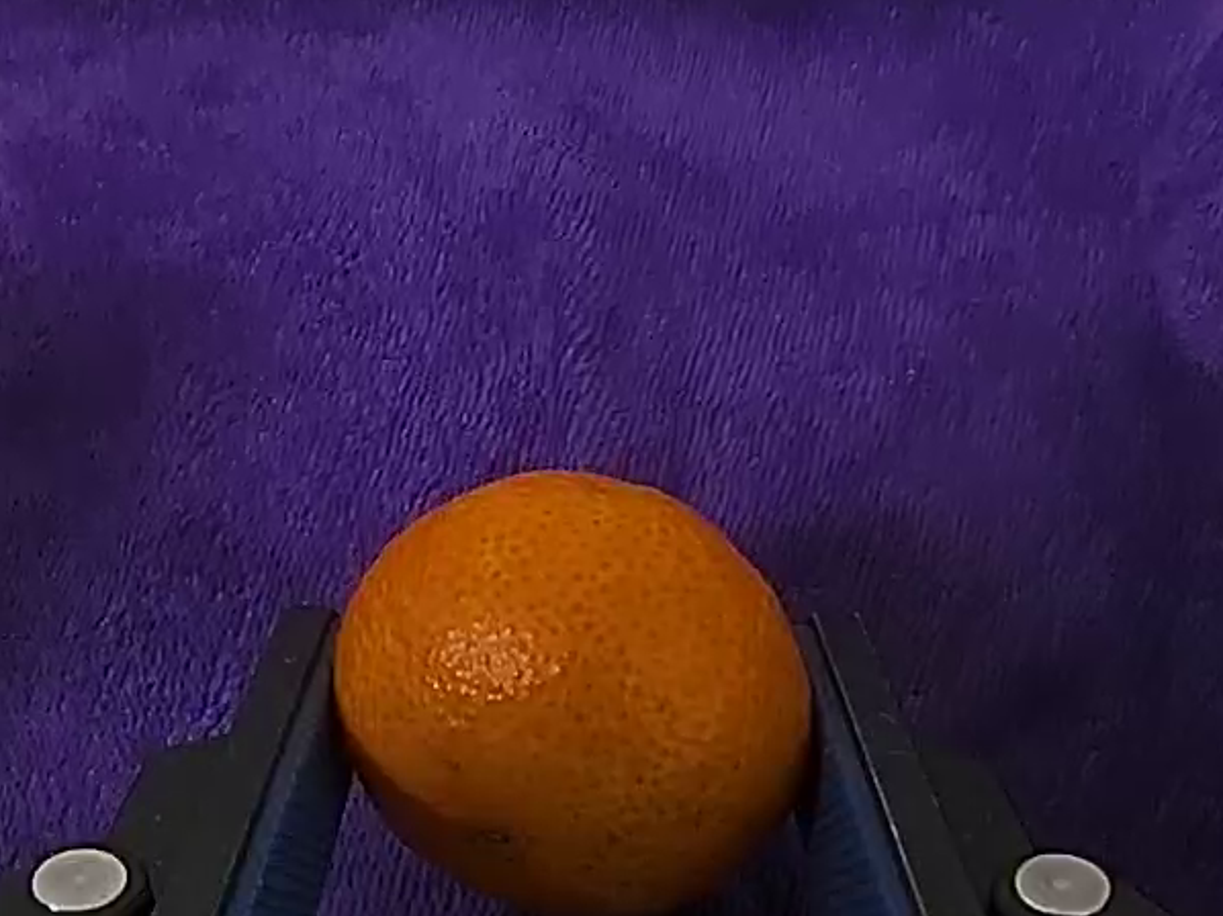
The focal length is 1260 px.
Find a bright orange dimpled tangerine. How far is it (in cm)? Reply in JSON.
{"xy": [573, 681], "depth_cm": 9.5}
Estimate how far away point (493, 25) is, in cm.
20.9
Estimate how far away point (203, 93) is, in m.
0.210
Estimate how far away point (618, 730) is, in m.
0.094
